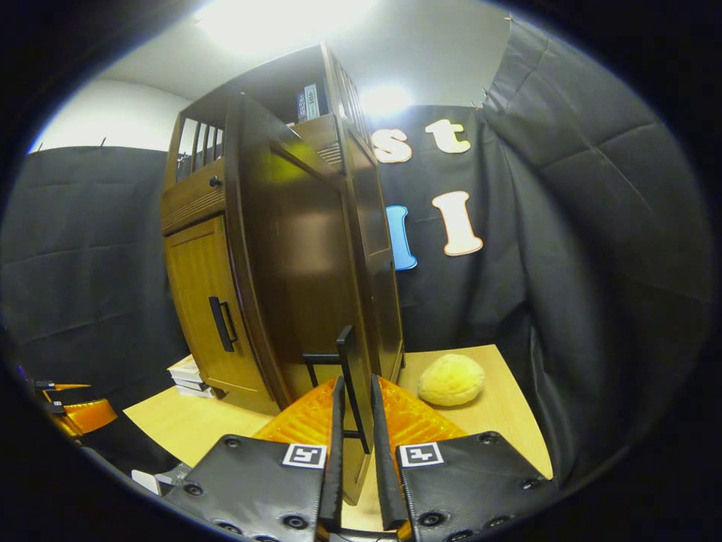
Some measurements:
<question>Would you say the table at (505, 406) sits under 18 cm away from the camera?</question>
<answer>Nope.</answer>
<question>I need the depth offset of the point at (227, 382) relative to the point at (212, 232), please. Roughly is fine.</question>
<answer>The additional distance from the camera to the point at (227, 382), beyond the point at (212, 232), is 9 cm.</answer>
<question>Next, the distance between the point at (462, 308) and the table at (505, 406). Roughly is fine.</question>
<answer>The table at (505, 406) lies at a distance from the point at (462, 308) of about 61 cm.</answer>
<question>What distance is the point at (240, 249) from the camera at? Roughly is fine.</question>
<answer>The estimated depth of the point at (240, 249) from the camera is 11 cm.</answer>
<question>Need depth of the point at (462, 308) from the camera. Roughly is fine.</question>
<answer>Along the camera's viewing axis, the point at (462, 308) is 100 cm out.</answer>
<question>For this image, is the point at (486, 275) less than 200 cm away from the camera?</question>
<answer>Yep.</answer>
